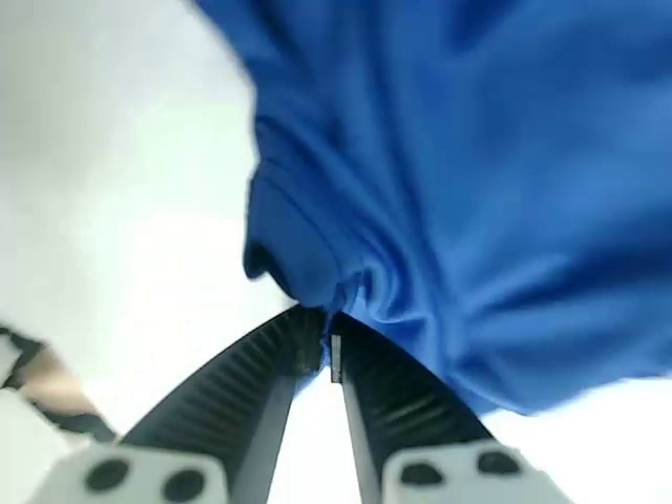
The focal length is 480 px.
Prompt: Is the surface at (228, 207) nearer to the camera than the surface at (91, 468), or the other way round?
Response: surface at (91, 468)

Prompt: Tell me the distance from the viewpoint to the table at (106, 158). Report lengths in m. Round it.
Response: 0.14

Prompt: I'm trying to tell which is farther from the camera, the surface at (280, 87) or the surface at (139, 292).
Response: surface at (139, 292)

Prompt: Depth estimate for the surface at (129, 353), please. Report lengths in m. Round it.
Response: 0.18

